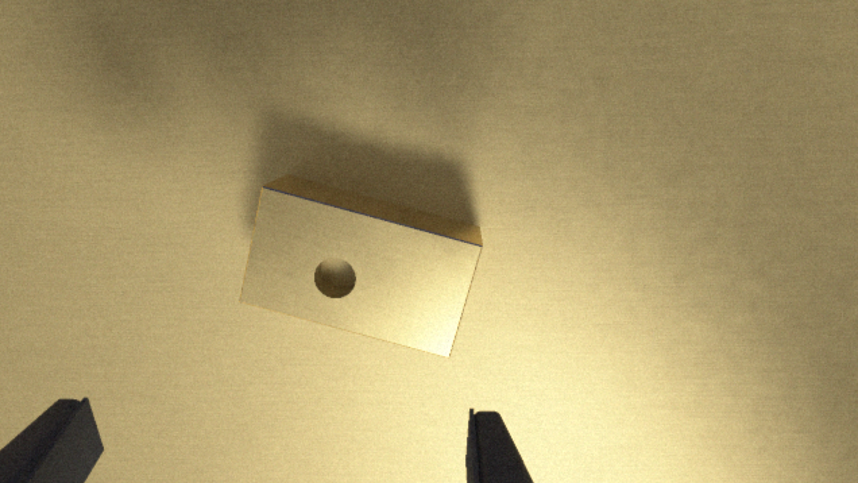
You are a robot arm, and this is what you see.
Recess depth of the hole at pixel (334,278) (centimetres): 1 cm
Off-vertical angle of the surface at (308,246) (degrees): 90 degrees
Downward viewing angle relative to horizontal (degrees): 77 degrees
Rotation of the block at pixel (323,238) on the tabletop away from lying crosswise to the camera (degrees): 15 degrees
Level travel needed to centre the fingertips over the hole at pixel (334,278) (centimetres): 2 cm
